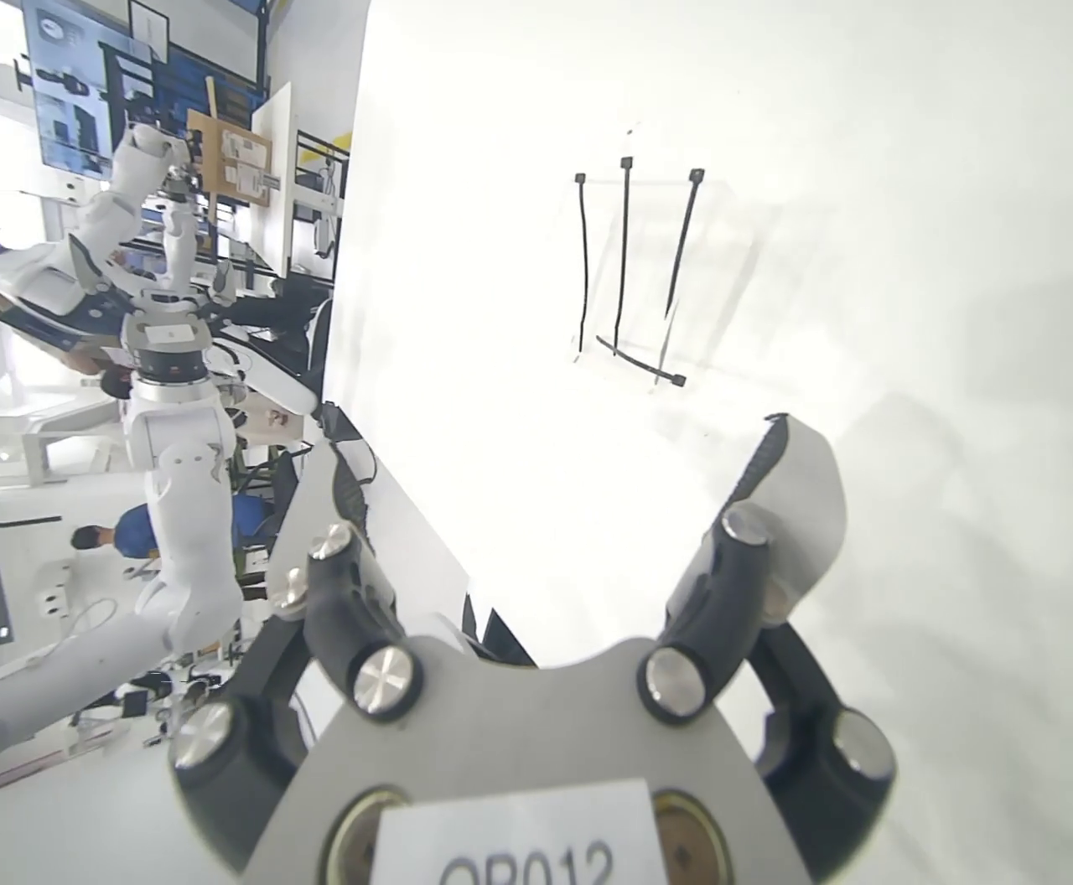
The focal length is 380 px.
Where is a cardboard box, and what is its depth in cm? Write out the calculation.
Pixel: (236, 157)
Edges: (219, 194), (236, 126)
Span in the image = sqrt((236 - 219)^2 + (194 - 126)^2) = 70 px
Physical span ≈ 24.5 cm
Distance from the camera = focal length * physical span / span in the image = 380 * 24.5 / 70 = 133.0 cm
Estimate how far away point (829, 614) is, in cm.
16.0
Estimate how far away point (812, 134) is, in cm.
16.5
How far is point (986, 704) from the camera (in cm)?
12.7
